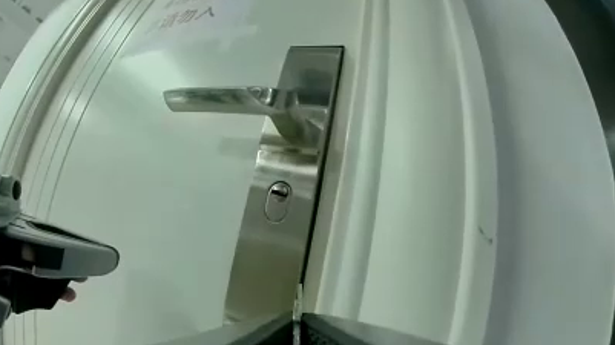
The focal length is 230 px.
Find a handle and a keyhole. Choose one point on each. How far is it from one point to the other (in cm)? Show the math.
Handle: at (227, 100), depth: about 18.8 cm
Keyhole: at (278, 195), depth: about 22.3 cm
Offset in the image plane: about 9.2 cm
Depth offset = 22.3 - 18.8 = 3.5 cm
Total distance = sqrt(offset in the image plane^2 + depth offset^2) = sqrt(9.2^2 + 3.5^2) = 9.8 cm
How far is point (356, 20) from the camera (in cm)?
26.7
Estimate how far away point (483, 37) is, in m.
0.181
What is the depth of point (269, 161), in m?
0.233
